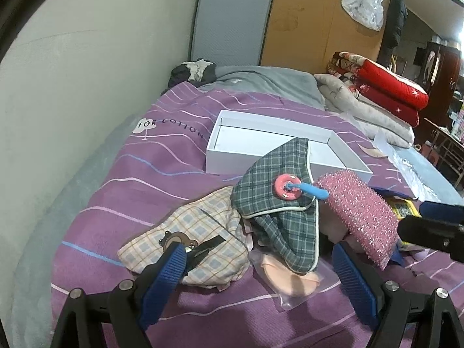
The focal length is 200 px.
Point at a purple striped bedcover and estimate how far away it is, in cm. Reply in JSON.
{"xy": [229, 345], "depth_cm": 10.5}
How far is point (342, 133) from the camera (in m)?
0.470
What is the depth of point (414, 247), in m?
0.202
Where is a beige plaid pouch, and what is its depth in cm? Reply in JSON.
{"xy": [205, 218], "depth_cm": 15.2}
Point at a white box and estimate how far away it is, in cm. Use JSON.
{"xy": [241, 137], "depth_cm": 38.6}
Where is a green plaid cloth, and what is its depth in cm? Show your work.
Position in the image: (289, 225)
Endpoints: (241, 214), (316, 203)
Span in pixels = √((316 − 241)² + (214 − 203)²) = 76 px
Actual span ≈ 6.6 cm
Depth = focal length × actual span ÷ span in pixels = 200 × 6.6 ÷ 76 = 17.4 cm
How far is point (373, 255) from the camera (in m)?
0.138
